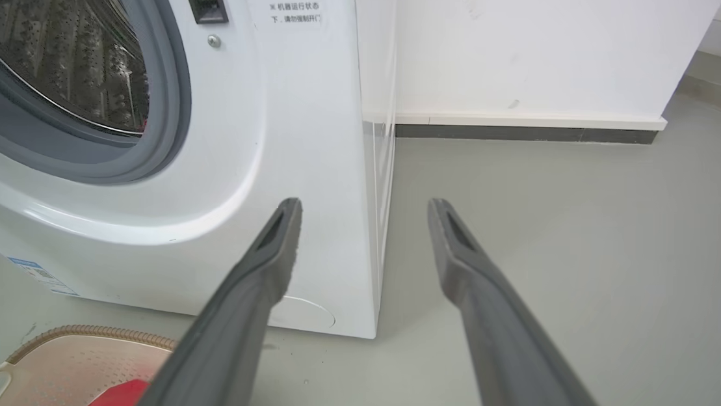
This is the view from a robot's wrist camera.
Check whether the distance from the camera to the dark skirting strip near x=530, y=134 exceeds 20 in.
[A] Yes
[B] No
A
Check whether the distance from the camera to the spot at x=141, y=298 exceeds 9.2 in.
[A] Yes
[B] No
A
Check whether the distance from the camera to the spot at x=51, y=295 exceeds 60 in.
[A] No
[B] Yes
A
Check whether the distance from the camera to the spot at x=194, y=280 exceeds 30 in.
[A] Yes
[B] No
B
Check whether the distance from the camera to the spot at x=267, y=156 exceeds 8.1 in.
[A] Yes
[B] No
A
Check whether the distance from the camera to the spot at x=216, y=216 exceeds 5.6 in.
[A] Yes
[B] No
A
